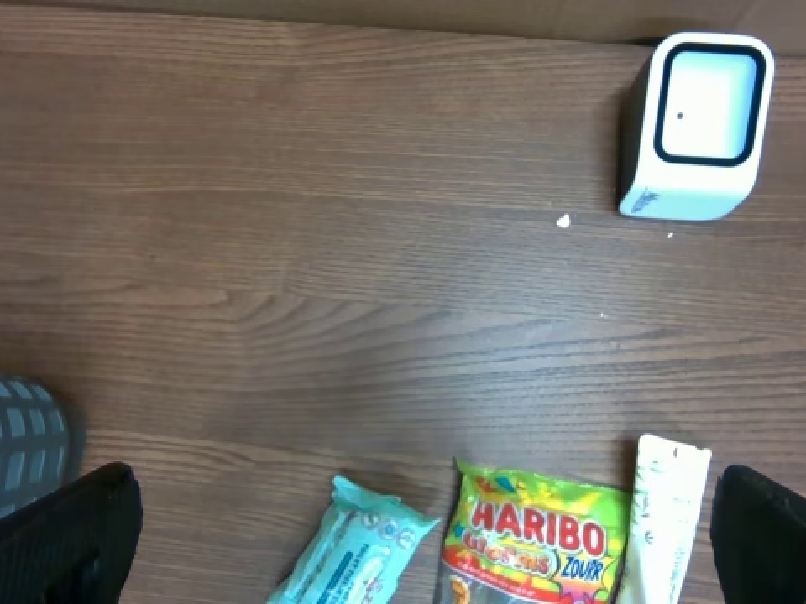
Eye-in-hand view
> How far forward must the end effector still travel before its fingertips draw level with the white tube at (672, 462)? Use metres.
0.238m more.
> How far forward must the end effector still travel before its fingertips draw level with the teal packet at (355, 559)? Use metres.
0.198m more.
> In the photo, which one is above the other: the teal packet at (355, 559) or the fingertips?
In the photo, the fingertips are above the teal packet at (355, 559).
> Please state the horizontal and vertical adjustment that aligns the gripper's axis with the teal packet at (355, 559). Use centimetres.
You'd move 4.6cm left and 26.4cm down.
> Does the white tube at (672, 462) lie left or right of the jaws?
I'm going with right.
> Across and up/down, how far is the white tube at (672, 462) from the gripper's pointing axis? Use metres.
Shift 0.187m right and 0.209m down.
